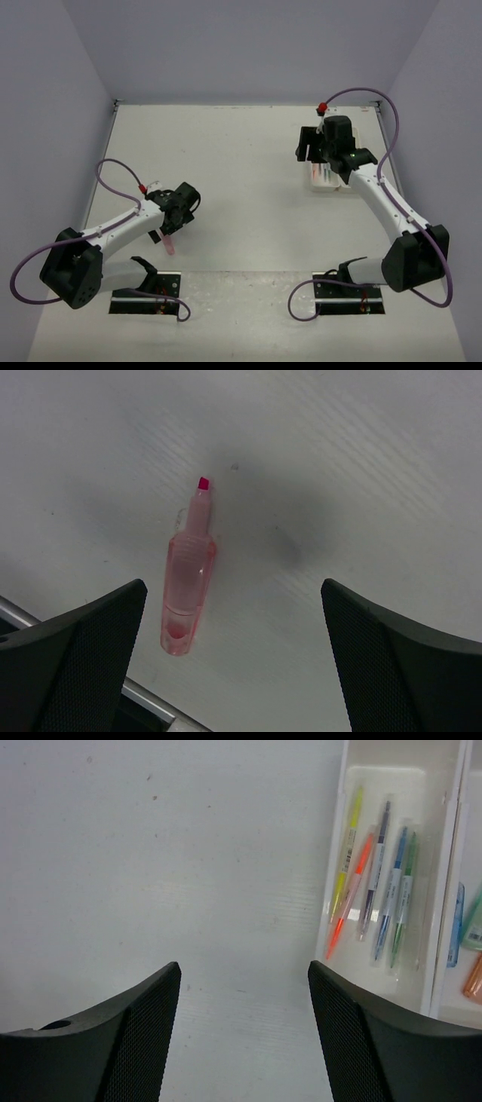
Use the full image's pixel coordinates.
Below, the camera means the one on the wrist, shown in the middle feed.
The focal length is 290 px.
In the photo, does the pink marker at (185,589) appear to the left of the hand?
yes
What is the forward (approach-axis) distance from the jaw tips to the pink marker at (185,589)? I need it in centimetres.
Looks like 2.2 centimetres.
